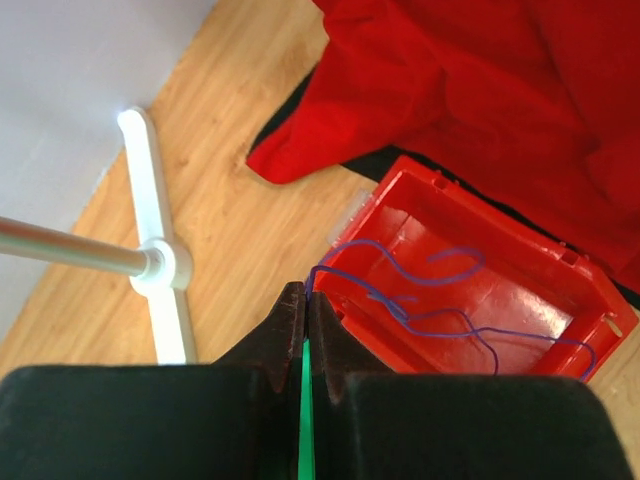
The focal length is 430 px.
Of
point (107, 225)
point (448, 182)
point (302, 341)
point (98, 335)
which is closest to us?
point (302, 341)

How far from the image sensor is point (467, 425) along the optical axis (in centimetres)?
3.2

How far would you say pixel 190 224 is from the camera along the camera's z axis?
43.9cm

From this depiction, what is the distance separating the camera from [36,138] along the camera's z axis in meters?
0.411

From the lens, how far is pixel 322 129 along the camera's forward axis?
1.213 ft

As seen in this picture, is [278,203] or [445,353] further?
[278,203]

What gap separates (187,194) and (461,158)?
272mm

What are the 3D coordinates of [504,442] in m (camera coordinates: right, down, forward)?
(0.014, 0.015, 0.032)

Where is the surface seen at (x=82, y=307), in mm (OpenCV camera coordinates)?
(-259, 74, 461)

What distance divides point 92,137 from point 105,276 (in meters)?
0.150

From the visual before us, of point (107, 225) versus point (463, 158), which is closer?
point (463, 158)

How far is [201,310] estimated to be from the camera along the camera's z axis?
16.26 inches

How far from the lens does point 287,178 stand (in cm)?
39.5

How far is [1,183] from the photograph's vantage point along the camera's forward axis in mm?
406

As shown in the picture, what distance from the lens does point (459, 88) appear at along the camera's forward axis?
13.04 inches

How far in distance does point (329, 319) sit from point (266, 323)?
0.016m

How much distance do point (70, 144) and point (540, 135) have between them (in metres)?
0.442

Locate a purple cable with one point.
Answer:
[397, 311]
